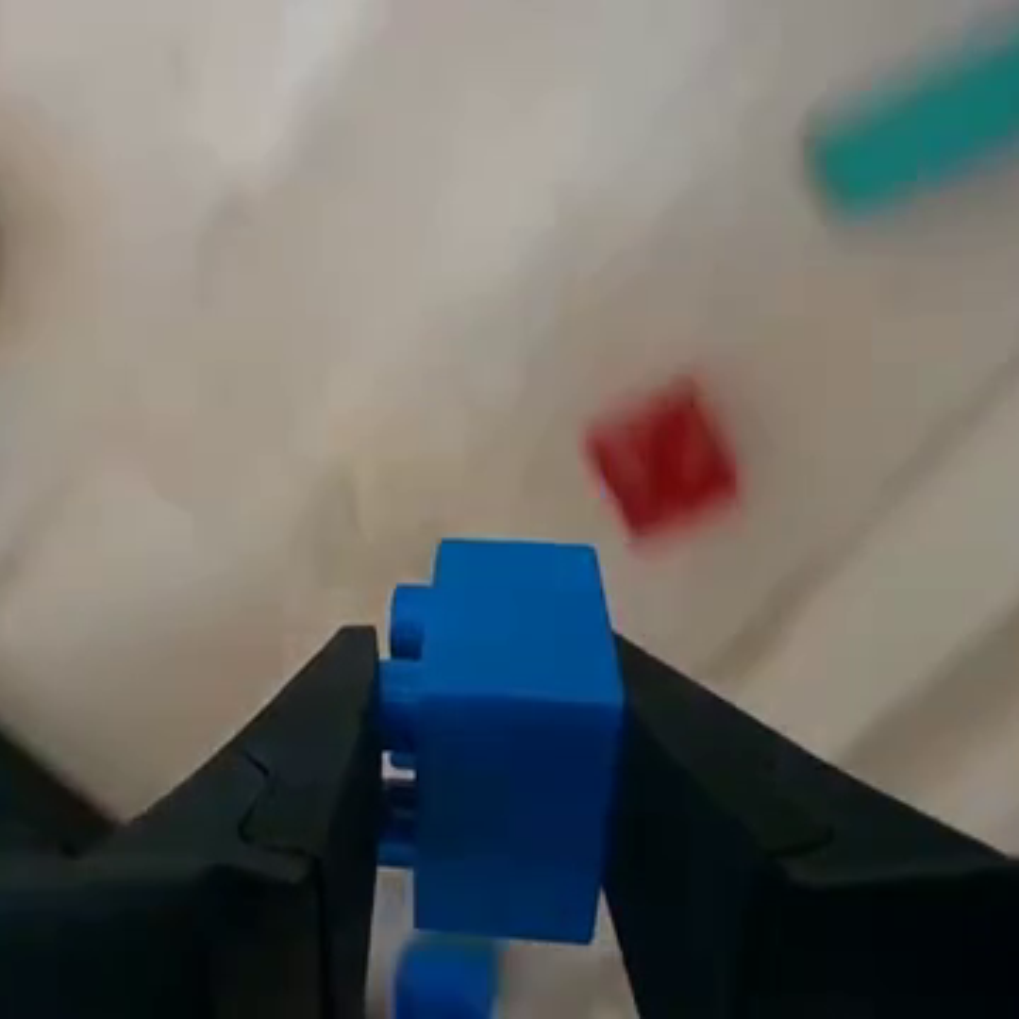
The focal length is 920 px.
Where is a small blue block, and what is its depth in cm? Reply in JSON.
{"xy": [502, 728], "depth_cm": 8.4}
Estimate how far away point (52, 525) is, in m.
0.314
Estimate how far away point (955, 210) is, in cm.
22.3
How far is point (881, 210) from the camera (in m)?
0.227
